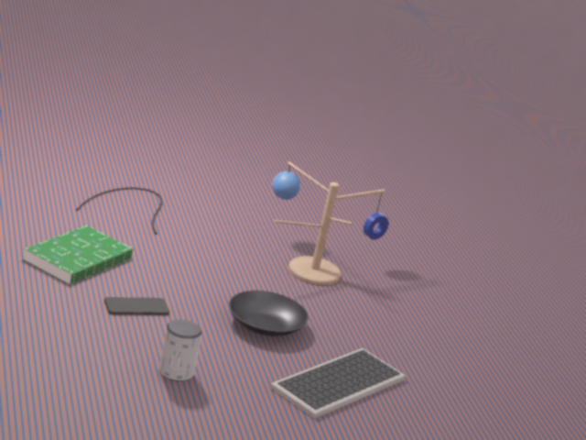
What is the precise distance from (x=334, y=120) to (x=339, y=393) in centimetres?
172.3

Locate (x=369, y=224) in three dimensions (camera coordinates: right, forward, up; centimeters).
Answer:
(19.3, 336.1, -1.0)

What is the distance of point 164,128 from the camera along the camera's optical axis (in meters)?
4.024

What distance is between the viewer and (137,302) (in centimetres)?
301.2

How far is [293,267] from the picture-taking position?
331.9cm

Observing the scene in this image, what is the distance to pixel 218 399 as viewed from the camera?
8.969 feet

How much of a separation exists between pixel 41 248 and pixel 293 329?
24.71 inches

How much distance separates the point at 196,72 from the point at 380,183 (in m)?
0.914

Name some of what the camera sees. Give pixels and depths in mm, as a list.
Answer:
- book [78, 254]: 3123 mm
- keyboard [337, 382]: 2853 mm

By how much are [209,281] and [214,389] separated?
1.548 ft

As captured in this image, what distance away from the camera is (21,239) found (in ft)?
10.480

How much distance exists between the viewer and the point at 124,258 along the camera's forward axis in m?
3.187

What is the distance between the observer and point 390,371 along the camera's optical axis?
2.941m

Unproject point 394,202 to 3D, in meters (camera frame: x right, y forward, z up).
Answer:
(0.293, 3.863, 0.052)

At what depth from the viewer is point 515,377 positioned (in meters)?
3.065

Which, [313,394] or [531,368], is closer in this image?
[313,394]

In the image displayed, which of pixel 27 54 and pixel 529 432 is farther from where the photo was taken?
pixel 27 54
